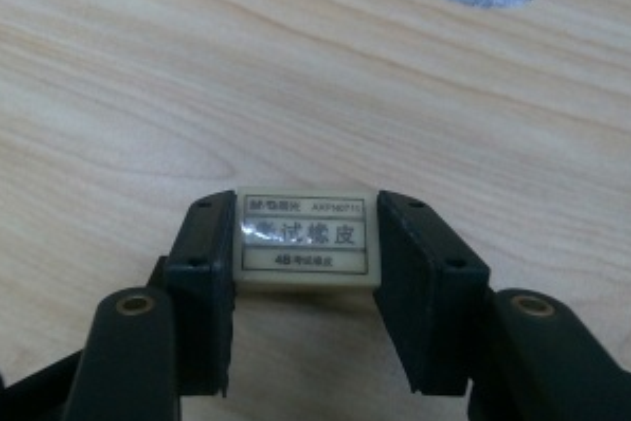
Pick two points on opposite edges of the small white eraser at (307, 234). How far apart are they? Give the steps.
Real span ≈ 2.0 cm
Endpoints: (307, 191), (307, 290)
Span in the image = 290 - 191 = 99 px
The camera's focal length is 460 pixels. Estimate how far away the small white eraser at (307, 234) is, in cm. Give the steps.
Distance from the camera = focal length × real span / span in the image = 460 × 2.0 / 99 = 9.3 cm
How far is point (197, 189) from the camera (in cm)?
11.9
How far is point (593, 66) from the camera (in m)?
0.131
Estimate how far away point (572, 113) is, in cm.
12.6
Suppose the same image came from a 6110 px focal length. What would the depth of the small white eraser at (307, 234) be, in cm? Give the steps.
Distance from the camera = focal length × real span / span in the image = 6110 × 2.0 / 99 = 123.4 cm
